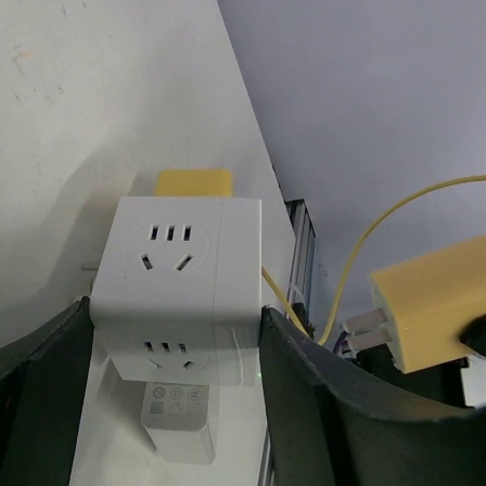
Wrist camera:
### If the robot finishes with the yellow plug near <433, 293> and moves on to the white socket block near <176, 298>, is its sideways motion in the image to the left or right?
left

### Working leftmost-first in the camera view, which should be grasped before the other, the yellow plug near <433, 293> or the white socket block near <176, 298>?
the white socket block

